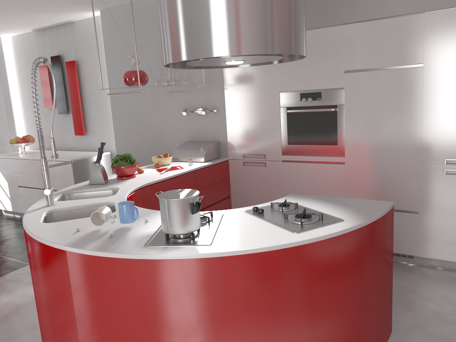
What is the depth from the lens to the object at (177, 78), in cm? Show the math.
Opposite edges: (177, 71), (176, 85)
Real size across the line of sight ~ 13.4 cm
Apparent size = sqrt((177 - 176)**2 + (85 - 71)**2) = 14 px
Focal length ~ 390 px
Depth = focal length * real size / apparent size = 390 * 13.4 / 14 = 373.3 cm
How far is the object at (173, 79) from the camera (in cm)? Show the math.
Opposite edges: (173, 70), (172, 85)
Real size across the line of sight ~ 13.9 cm
Apparent size = sqrt((173 - 172)**2 + (85 - 70)**2) = 15 px
Depth = focal length * real size / apparent size = 390 * 13.9 / 15 = 361.4 cm
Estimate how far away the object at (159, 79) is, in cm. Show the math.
Opposite edges: (159, 71), (159, 86)
Real size across the line of sight ~ 13.8 cm
Apparent size = 86 - 71 = 15 px
Depth = focal length * real size / apparent size = 390 * 13.8 / 15 = 358.8 cm
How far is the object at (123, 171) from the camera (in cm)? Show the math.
Opposite edges: (111, 167), (138, 164)
Real size across the line of sight ~ 23.2 cm
Apparent size = sqrt((138 - 111)**2 + (167 - 164)**2) = 27 px
Depth = focal length * real size / apparent size = 390 * 23.2 / 27 = 335.1 cm
